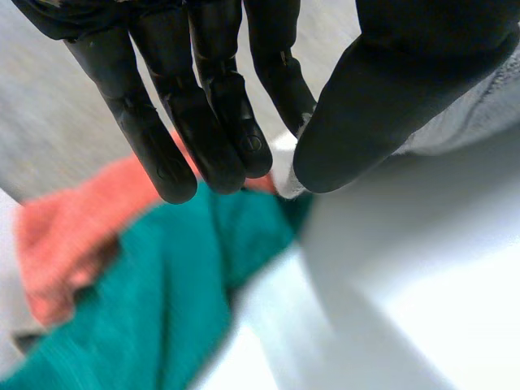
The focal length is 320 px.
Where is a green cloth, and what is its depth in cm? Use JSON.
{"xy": [163, 293], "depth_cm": 28.0}
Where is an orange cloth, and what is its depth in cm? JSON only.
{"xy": [66, 236], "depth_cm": 34.2}
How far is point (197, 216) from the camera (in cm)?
29.8
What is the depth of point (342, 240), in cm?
31.0
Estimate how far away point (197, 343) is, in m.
0.28
